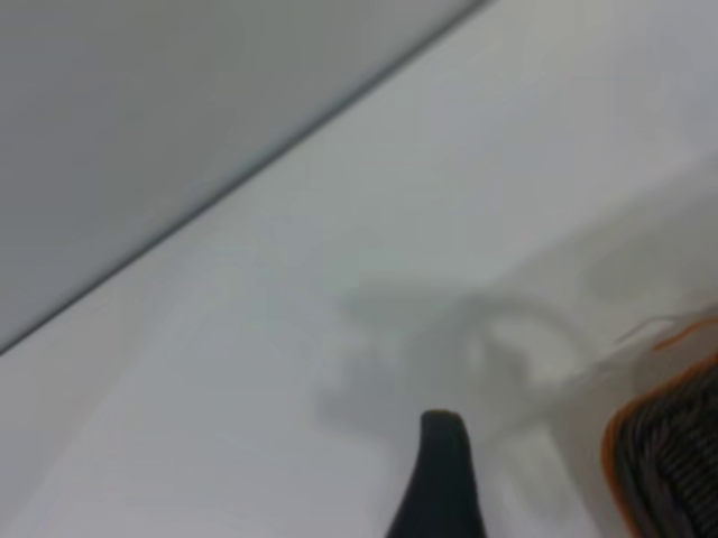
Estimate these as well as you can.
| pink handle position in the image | Not in frame. |
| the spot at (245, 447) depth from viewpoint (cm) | 52.0 |
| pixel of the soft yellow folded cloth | Not in this picture. |
